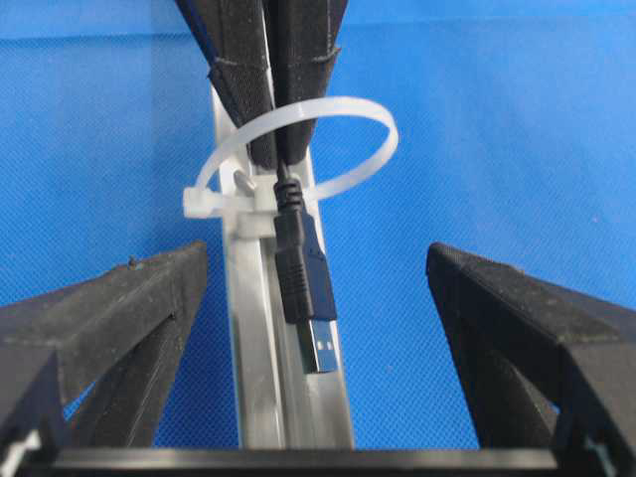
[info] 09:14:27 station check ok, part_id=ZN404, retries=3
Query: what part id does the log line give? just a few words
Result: part id ZN404
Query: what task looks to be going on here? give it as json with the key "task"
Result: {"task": "handling a black plug with a metal tip next to a silver post"}
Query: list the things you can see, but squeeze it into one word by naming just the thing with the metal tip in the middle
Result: plug
Query: Need the camera-distance difference: the surface at (246, 261) minus the plug located at (300, 269). Answer in a sentence.
Result: Behind the plug located at (300, 269), at a greater camera distance, sits the surface at (246, 261), by 1.2 inches.
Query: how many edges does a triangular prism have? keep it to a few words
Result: nine edges
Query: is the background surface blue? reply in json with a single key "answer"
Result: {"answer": "yes"}
